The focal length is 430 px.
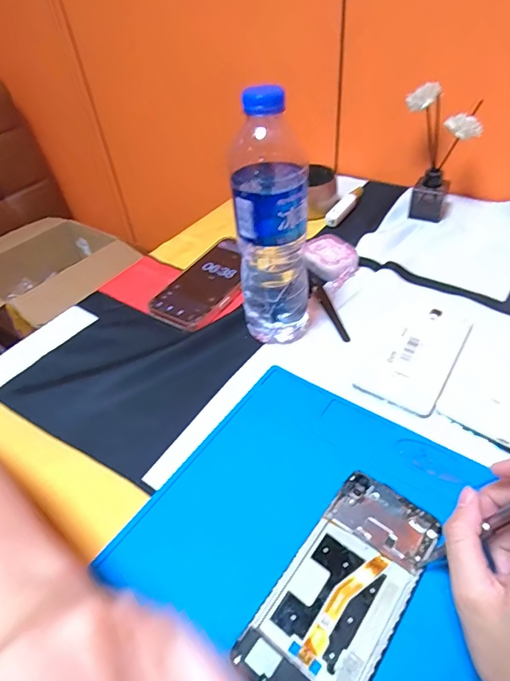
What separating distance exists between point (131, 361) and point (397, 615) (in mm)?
313

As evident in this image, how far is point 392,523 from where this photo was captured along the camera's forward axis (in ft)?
0.978

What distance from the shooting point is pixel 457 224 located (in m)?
0.584

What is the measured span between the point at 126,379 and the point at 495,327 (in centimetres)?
36.8

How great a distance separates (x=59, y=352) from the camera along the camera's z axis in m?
0.471

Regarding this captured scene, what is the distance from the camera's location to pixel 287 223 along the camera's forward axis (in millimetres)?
351

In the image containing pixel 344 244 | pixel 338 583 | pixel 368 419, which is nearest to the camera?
pixel 338 583

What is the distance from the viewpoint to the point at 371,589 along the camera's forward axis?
0.274 m

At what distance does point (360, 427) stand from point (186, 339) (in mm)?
199

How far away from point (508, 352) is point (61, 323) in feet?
1.553

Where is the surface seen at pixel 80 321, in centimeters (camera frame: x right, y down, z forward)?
(-20.4, -2.2, 50.2)

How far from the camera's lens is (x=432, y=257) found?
554 mm

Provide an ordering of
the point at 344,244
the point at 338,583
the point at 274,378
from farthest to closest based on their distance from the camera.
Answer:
the point at 344,244
the point at 274,378
the point at 338,583

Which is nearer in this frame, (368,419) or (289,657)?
(289,657)

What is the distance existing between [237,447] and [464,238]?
0.420 meters

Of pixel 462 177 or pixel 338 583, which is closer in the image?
pixel 338 583

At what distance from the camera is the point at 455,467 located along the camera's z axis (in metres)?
0.326

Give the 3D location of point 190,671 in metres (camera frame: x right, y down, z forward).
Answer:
(-0.019, 0.099, 0.129)

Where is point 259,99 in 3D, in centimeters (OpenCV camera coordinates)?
(0.3, -17.0, 30.3)

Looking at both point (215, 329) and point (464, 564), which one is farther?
point (215, 329)

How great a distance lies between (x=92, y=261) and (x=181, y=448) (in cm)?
70.8

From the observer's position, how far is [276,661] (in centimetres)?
24.7

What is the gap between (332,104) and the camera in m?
0.660
